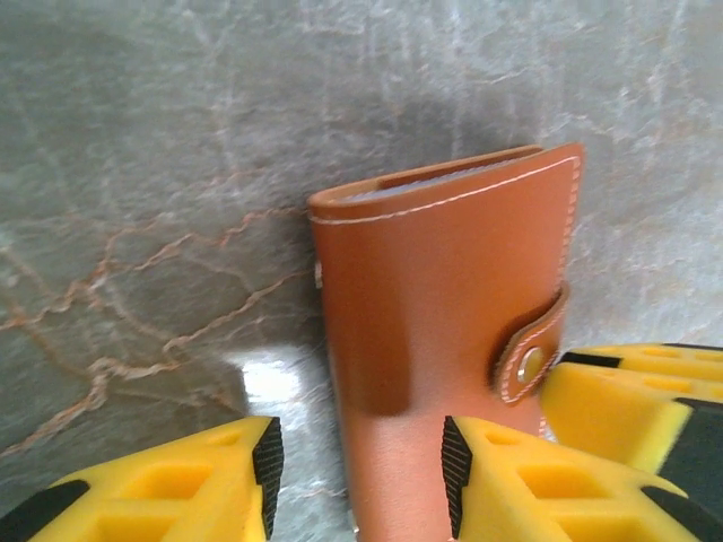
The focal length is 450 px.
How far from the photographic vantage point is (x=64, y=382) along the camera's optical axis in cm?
7.4

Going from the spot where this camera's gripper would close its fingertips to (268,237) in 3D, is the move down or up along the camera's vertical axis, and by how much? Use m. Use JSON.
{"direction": "up", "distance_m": 0.041}

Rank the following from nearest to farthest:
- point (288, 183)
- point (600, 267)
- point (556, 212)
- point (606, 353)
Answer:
point (288, 183), point (556, 212), point (606, 353), point (600, 267)

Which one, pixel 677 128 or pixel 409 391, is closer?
pixel 409 391

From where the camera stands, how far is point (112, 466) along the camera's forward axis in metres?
0.068

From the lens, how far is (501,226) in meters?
0.096

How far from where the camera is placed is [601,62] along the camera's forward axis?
134 mm

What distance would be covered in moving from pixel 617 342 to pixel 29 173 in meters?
0.225

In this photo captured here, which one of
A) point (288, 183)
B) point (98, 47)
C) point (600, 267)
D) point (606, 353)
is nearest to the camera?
point (98, 47)

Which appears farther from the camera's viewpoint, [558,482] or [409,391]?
[409,391]

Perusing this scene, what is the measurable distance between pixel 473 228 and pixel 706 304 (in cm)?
25.8

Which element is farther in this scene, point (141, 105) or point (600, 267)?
point (600, 267)

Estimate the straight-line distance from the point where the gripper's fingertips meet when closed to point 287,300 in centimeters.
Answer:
3.3

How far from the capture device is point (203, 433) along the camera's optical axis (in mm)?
80

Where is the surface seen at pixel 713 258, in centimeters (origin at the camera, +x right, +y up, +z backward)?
(20.2, 0.8, -24.9)

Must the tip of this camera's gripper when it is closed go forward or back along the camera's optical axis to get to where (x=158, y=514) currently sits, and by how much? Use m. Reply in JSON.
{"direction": "back", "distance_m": 0.036}

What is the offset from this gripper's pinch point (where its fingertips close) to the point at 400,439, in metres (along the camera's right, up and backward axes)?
(0.009, -0.004, -0.008)

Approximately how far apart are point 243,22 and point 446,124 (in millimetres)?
52

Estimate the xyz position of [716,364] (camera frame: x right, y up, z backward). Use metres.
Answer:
(0.102, -0.026, -0.125)

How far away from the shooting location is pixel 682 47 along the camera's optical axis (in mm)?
159

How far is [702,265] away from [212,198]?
0.886 feet

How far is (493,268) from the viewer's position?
99mm

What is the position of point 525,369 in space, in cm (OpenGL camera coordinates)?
(4.3, -2.5, -11.3)

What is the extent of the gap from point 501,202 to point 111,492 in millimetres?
86

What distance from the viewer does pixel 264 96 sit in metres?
0.079

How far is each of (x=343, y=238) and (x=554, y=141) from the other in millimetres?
86

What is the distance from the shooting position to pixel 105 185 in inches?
2.72
